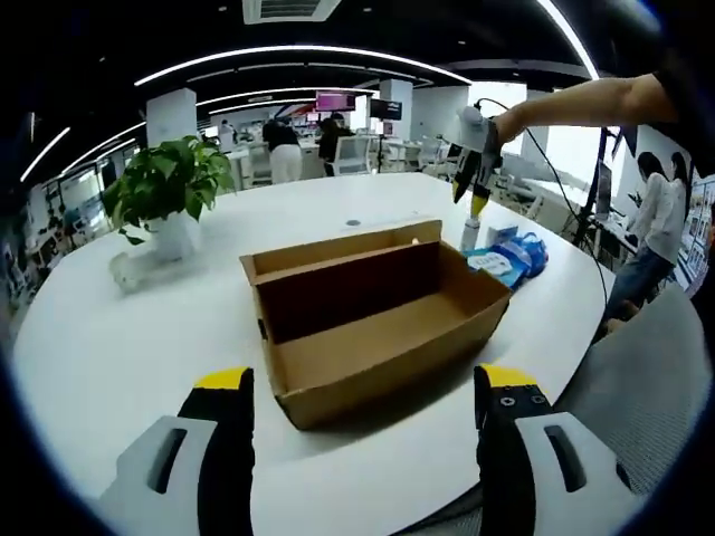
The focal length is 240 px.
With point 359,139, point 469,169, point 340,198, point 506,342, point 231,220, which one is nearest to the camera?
point 506,342

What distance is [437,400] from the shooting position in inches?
9.19

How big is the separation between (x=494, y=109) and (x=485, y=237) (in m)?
5.648

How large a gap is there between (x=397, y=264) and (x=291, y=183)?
0.868 meters

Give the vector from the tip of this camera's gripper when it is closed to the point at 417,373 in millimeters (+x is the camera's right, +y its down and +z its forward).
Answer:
(56, 62, 102)

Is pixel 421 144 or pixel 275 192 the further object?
pixel 421 144

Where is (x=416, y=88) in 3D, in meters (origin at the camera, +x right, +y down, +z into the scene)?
(1.559, -5.529, 5.723)

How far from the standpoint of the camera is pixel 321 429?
20.2 cm

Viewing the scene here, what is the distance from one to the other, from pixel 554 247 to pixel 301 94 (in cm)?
701.5

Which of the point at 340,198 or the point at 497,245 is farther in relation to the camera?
the point at 340,198

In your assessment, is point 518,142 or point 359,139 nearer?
point 359,139

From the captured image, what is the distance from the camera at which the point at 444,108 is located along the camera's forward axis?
17.219 ft

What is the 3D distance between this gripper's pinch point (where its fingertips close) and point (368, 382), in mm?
81

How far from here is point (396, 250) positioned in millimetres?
334

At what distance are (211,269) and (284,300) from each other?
0.275 m

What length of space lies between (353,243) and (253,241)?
263 mm

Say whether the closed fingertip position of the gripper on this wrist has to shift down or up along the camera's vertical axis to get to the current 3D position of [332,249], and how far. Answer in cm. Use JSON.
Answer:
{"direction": "up", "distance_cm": 8.3}

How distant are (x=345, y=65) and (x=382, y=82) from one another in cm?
180.7

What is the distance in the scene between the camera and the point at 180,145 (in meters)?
0.313

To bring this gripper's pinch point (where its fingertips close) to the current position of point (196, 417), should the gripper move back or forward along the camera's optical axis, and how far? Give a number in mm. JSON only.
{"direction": "back", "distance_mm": 69}

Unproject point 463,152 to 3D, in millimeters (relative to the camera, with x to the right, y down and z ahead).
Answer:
(183, -214, 382)

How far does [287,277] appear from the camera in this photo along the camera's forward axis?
0.897 ft

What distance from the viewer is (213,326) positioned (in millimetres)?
307

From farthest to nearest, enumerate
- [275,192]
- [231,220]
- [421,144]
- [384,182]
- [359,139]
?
[421,144], [359,139], [384,182], [275,192], [231,220]

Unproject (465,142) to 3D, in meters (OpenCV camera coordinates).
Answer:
(0.156, -0.195, 0.311)

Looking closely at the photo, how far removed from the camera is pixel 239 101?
4.533 meters

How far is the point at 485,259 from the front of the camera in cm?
43.2
